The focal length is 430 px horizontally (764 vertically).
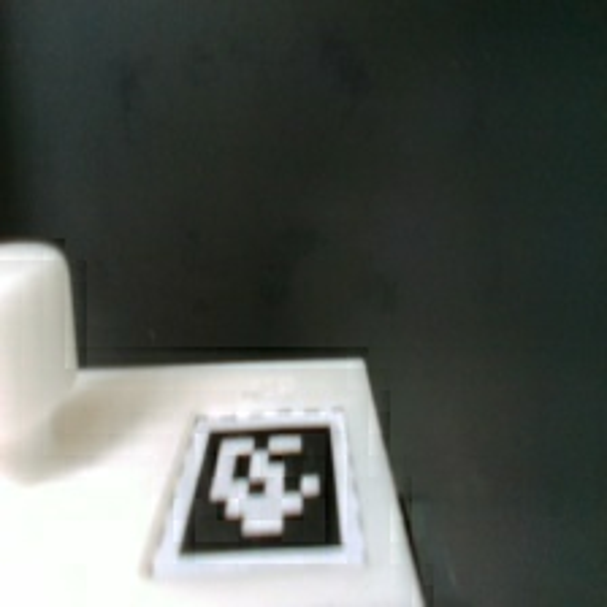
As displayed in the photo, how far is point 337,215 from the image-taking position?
0.133 meters

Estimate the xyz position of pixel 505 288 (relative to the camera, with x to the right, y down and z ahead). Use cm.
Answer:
(6.2, -0.2, 13.6)

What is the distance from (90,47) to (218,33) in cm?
3.7

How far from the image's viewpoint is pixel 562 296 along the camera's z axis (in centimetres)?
13.6

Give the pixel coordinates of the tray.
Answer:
(163, 434)

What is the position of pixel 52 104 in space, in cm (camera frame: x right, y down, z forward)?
(-7.6, -3.3, 12.8)

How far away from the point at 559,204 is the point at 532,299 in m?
0.018

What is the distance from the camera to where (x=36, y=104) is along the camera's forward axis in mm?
128

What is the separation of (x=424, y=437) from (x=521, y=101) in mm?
66

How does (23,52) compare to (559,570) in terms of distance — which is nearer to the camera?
(23,52)

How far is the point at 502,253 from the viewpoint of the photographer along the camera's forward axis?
0.134 metres

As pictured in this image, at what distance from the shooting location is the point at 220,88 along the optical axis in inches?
5.02

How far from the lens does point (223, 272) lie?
0.444ft

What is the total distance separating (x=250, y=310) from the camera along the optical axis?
137 mm

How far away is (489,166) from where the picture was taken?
131 millimetres

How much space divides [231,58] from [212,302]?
0.043 meters
